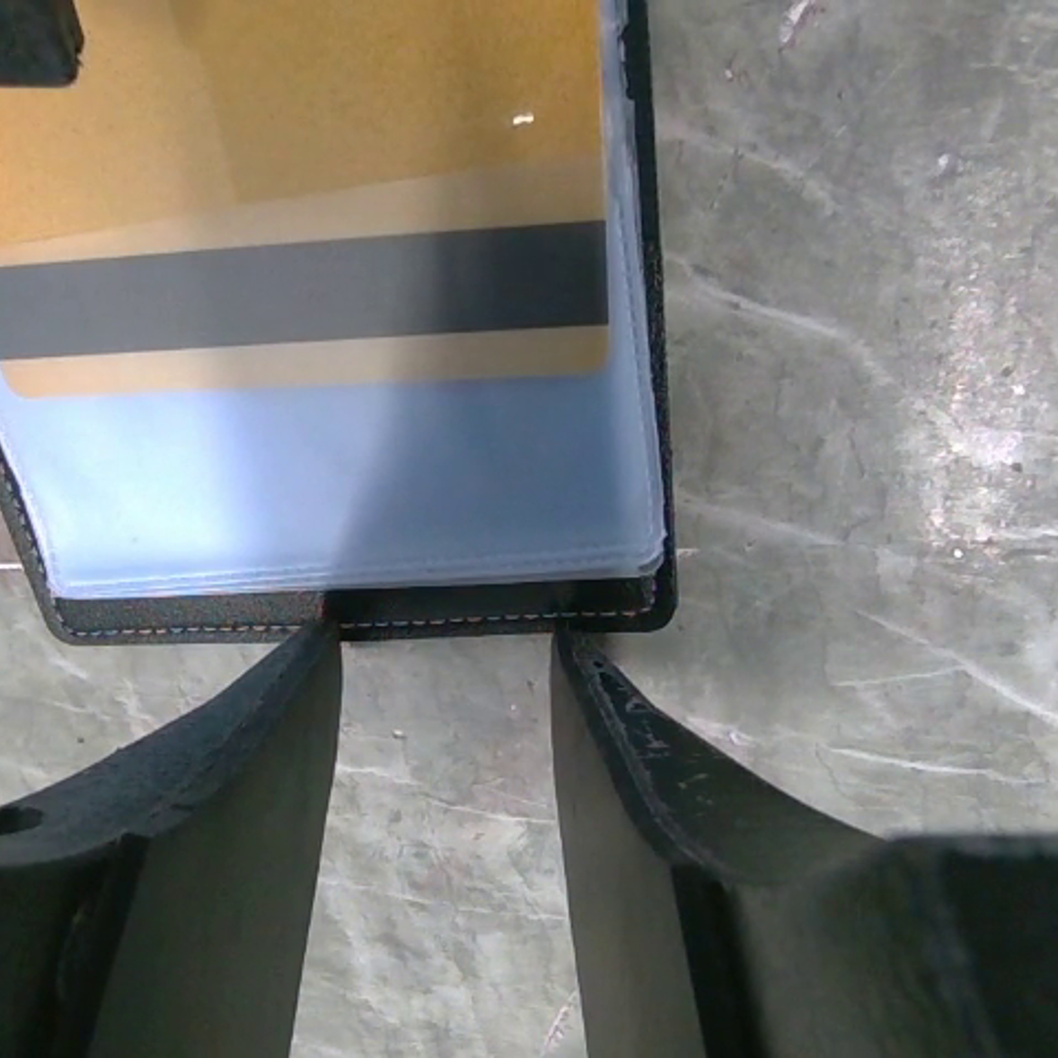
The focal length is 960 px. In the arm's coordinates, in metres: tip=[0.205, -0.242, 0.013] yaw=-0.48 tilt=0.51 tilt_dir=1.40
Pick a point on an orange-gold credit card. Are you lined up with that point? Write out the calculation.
Orange-gold credit card: pixel (294, 208)
Going straight down, the gripper lands at: (443, 646)
Gap right in the image: about -0.017 m
Gap up in the image: about 0.065 m
Image right, in the arm's axes = (cos(yaw), sin(yaw)) = (cos(-0.48), sin(-0.48)) = (0.887, -0.462)
Image up, in the arm's axes = (-sin(yaw), cos(yaw)) = (0.462, 0.887)
Move = gap right * image right + gap up * image up = -0.017 * (0.887, -0.462) + 0.065 * (0.462, 0.887) = (0.015, 0.066) m
New position = tip + move = (0.205, -0.242) + (0.015, 0.066) = (0.220, -0.176) m
Distance to move = sqrt(0.015^2 + 0.066^2) = 0.068 m
Lined up (within 0.02 m)? 0.068 >= 0.02, so no
